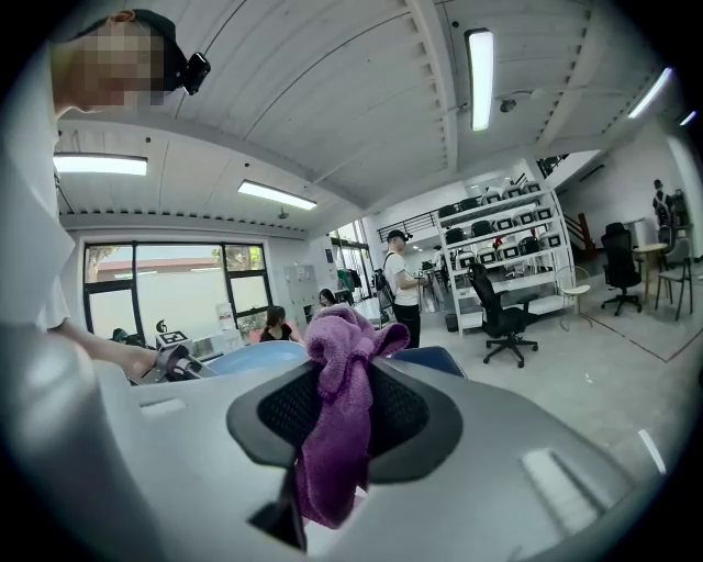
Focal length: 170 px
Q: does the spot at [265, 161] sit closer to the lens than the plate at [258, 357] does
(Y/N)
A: N.
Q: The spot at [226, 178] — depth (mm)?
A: 1835 millimetres.
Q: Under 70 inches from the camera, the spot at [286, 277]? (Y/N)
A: N.
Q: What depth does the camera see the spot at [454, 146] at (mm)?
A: 1782 millimetres.
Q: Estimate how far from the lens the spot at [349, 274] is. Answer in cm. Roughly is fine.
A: 566 centimetres.
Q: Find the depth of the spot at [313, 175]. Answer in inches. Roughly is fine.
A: 90 inches.
